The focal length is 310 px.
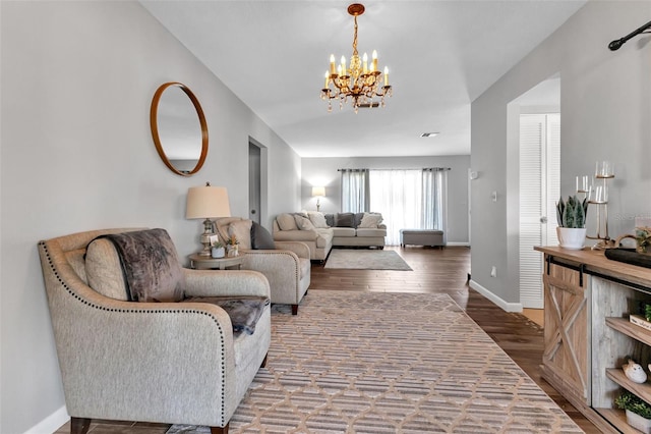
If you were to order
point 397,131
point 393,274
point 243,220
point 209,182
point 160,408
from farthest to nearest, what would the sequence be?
point 397,131 → point 393,274 → point 243,220 → point 209,182 → point 160,408

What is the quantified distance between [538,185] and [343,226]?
17.1ft

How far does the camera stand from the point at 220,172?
3.44m

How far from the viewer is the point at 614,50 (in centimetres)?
184

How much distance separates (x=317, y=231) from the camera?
267 inches

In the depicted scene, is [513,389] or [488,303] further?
[488,303]

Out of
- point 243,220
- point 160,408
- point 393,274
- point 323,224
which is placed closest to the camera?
point 160,408

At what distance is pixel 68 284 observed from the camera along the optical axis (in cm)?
139

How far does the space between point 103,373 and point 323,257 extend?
4.67m

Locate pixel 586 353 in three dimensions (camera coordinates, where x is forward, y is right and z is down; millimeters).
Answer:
(1611, 1371, 714)

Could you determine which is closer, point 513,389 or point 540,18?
point 513,389

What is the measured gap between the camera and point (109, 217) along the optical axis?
189cm

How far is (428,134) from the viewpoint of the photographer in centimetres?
616

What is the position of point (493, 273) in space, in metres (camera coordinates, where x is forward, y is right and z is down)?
(3.53, 1.94, 0.65)

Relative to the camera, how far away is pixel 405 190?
879cm

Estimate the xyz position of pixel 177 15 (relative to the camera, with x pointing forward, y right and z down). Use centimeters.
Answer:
(228, -110, -149)

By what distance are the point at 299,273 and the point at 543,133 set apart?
2976 millimetres

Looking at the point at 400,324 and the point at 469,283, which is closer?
the point at 400,324

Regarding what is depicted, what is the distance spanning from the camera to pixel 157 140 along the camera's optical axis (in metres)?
2.33

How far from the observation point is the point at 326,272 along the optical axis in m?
5.14

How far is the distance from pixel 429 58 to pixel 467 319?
2.55 meters

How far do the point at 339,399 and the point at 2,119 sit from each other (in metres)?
2.09

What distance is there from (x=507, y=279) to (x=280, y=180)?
15.0ft
